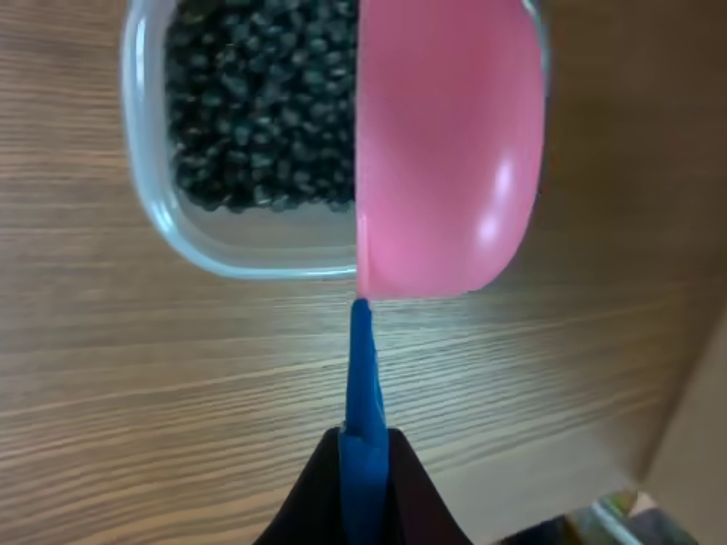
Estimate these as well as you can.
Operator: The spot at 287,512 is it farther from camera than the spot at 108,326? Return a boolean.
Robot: false
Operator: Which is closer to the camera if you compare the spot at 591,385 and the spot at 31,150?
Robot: The spot at 31,150 sits closer.
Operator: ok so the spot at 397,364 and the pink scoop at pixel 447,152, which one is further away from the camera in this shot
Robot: The spot at 397,364 is farther.
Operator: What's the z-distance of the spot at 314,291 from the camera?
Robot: It's roughly 29.0cm from the lens.
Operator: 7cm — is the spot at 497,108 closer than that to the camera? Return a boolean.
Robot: false
